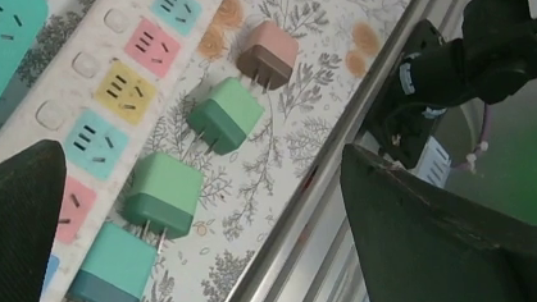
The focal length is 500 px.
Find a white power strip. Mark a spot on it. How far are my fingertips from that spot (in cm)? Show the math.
Where the fingertips would meet: at (200, 152), depth ~ 14.9 cm
White power strip: at (100, 97), depth ~ 31.7 cm
Forward = object depth - fingertip depth = 31.7 - 14.9 = 16.8 cm
Right of the fingertips ~ -6.2 cm
Down from the fingertips ~ -1.3 cm
Straight-line distance = sqrt(forward**2 + right**2 + down**2) = sqrt(16.8**2 + (-6.2)**2 + (-1.3)**2) = 18.0 cm
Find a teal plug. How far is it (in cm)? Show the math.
Location: (228, 114)
Edge pixels: (203, 139), (250, 93)
Span in the image = sqrt((250 - 203)**2 + (139 - 93)**2) = 66 px
Real span ~ 5.0 cm
Depth = focal length * real span / span in the image = 500 * 5.0 / 66 = 37.9 cm
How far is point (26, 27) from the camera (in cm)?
30.8
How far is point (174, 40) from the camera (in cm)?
36.2
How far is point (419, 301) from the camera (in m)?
0.093
